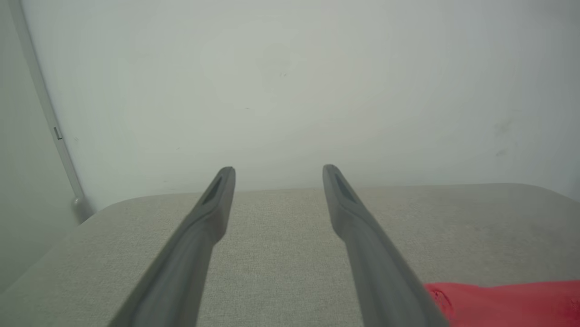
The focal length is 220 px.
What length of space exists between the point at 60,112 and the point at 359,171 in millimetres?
894

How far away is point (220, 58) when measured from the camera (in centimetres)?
57.0

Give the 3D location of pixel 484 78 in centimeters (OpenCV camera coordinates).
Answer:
(57.9, -22.7, 63.7)

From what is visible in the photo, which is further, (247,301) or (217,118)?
(217,118)

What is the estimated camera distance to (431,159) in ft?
2.37

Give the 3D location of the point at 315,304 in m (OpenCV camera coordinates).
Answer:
(0.030, 0.169, 0.249)

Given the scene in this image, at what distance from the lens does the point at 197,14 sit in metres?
0.53

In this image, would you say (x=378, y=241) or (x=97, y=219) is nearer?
(x=378, y=241)

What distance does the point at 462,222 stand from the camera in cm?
38.1

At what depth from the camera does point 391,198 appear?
1.530 ft

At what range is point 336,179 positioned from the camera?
0.303ft

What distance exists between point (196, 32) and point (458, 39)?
2.293ft

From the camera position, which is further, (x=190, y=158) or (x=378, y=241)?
(x=190, y=158)

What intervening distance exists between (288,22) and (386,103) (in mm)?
349

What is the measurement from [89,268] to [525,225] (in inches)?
27.59

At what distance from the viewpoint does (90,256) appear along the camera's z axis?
1.028 ft

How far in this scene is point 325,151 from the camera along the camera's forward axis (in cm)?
68.2
